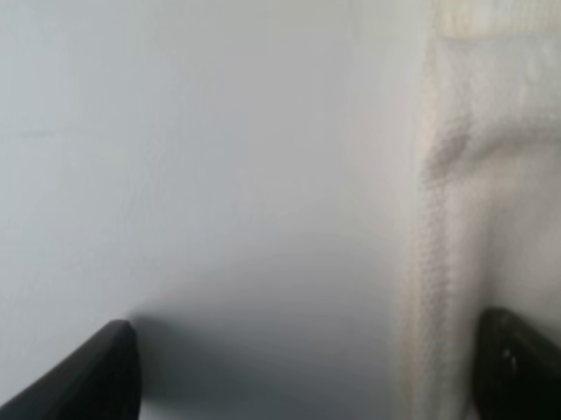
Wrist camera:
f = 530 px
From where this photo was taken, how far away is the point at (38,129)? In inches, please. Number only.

4.3

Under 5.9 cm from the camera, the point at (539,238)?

No

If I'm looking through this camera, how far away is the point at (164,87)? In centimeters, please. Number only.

10.6

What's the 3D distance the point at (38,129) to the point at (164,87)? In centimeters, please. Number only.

2.7

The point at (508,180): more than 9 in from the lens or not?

No

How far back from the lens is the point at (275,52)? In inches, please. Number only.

4.1

